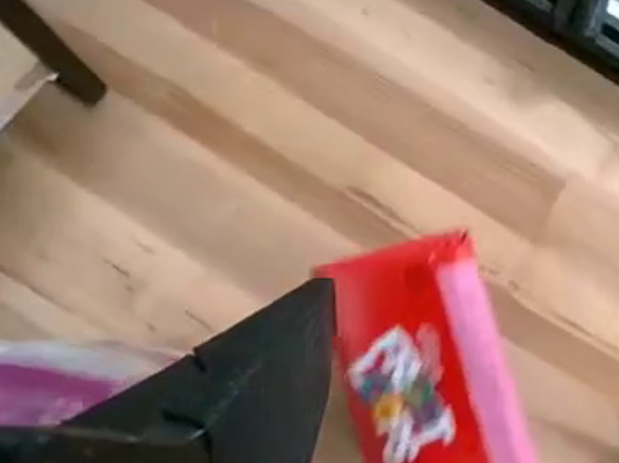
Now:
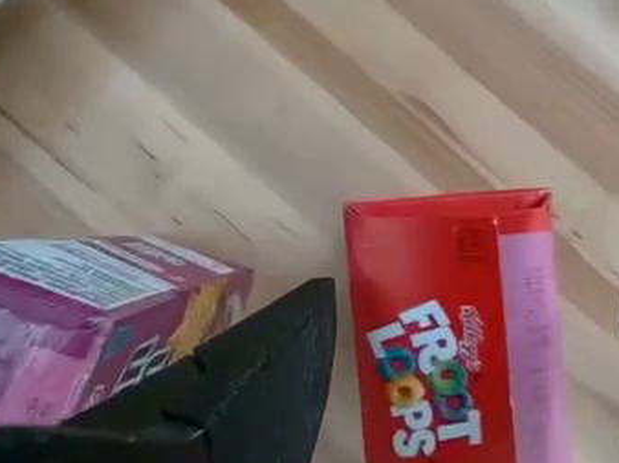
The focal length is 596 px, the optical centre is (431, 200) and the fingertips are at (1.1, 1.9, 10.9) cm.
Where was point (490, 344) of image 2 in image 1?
[446, 354]
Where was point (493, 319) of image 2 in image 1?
[445, 334]
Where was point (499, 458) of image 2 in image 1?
[471, 449]
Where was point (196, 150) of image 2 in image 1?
[164, 261]
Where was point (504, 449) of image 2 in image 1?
[474, 440]
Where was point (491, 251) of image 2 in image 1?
[434, 282]
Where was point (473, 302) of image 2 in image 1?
[428, 321]
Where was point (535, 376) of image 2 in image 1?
[488, 373]
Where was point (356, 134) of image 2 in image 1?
[307, 225]
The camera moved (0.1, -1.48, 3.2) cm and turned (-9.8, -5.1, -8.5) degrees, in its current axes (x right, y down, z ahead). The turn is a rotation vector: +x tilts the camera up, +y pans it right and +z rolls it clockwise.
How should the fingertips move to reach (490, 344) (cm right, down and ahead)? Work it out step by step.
In image 1: (446, 354)
Lens distortion: small
Without the rotation = (446, 354) rotated by (9.8, 5.1, 8.5) degrees = (483, 254)
Shift in y = 254 - 344 = -90 px
Pixels from centre = 254 - 200 = 54 px
Depth = (focal length * move down - pixels from centre * move ahead) / shift = (596 * (-1.48) - 54 * 3.2) / (-90) = (-882.08 - 172.8) / (-90) = -1054.88 / (-90) = 11.7 cm
Right of the camera = (x - centre x) * depth / focal length = (490 - 431) * 11.7 / 596 = 1.2 cm
Down from the camera = (y - centre y) * depth / focal length = (344 - 200) * 11.7 / 596 = 2.8 cm
From the fingertips = (right, down, depth) - fingertips = (1.2, 2.8, 11.7) - (1.1, 1.9, 10.9) = (0.1, 0.9, 0.8) cm
Between the fingers? maybe
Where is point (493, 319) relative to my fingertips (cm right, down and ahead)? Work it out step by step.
In image 1: (445, 334)
Lens distortion: small
Without the rotation = (445, 334) rotated by (9.8, 5.1, 8.5) degrees = (485, 235)
Shift in y = 235 - 319 = -84 px
Pixels from centre = 235 - 200 = 35 px
Depth = (focal length * move down - pixels from centre * move ahead) / shift = (596 * (-1.48) - 35 * 3.2) / (-84) = (-882.08 - 112) / (-84) = -994.08 / (-84) = 11.8 cm
Right of the camera = (x - centre x) * depth / focal length = (493 - 431) * 11.8 / 596 = 1.2 cm
Down from the camera = (y - centre y) * depth / focal length = (319 - 200) * 11.8 / 596 = 2.4 cm
From the fingertips = (right, down, depth) - fingertips = (1.2, 2.4, 11.8) - (1.1, 1.9, 10.9) = (0.1, 0.5, 0.9) cm
Between the fingers? maybe
